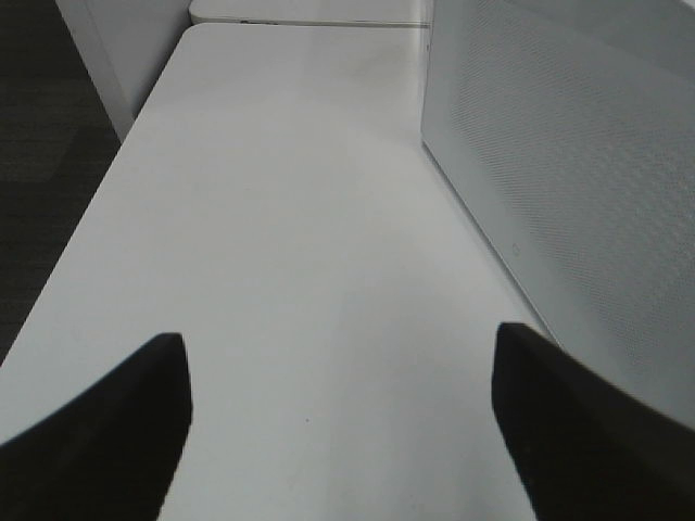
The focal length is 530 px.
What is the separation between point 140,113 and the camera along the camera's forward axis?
64.0 centimetres

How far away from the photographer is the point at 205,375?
0.404 metres

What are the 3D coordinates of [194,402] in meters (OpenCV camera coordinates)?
(-0.109, 0.120, 0.390)

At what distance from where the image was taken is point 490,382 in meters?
0.394

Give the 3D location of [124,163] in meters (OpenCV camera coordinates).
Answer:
(-0.237, -0.079, 0.578)

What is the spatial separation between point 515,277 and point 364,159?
0.679 feet

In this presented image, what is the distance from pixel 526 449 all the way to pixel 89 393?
81 mm

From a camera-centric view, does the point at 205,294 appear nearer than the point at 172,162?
Yes

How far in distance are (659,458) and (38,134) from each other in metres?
2.156

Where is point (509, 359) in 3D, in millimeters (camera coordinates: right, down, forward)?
(34, 25, 110)

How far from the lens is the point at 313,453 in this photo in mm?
363

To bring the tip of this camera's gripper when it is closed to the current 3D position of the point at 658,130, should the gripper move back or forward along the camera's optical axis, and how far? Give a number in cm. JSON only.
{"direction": "forward", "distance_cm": 13.7}

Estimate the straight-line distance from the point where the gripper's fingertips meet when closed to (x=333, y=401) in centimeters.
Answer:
28.1

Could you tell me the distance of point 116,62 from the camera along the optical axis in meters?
0.610

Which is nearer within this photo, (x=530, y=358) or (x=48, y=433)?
(x=48, y=433)

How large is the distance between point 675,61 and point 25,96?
2299 millimetres

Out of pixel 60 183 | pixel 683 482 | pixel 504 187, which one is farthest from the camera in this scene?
pixel 60 183

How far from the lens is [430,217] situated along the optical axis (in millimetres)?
508

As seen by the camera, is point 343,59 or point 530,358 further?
point 343,59

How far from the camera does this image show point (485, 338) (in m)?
0.419

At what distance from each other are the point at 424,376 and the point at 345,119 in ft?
1.076

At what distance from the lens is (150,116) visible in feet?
2.076

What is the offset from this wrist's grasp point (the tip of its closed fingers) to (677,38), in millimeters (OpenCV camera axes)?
(143, -118, 113)

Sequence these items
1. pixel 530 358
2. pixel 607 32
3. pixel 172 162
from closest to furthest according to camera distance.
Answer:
pixel 530 358
pixel 607 32
pixel 172 162

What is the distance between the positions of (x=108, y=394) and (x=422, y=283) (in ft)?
1.250

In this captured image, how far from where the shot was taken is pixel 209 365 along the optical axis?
410mm

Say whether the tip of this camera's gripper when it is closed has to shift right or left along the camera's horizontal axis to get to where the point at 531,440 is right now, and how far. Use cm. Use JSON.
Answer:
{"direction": "right", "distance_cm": 3.5}
